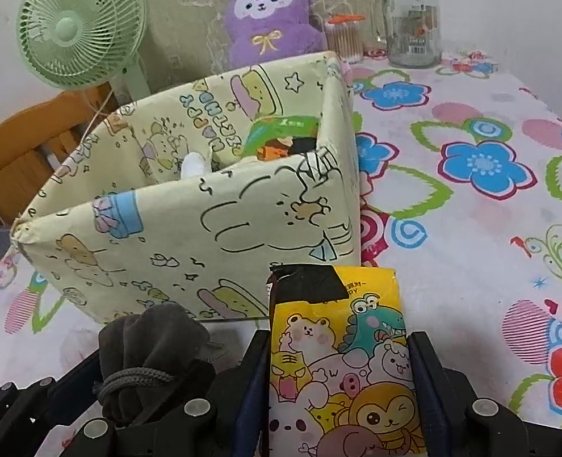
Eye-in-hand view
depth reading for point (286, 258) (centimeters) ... 15
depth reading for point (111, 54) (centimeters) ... 41
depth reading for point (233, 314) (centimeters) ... 19
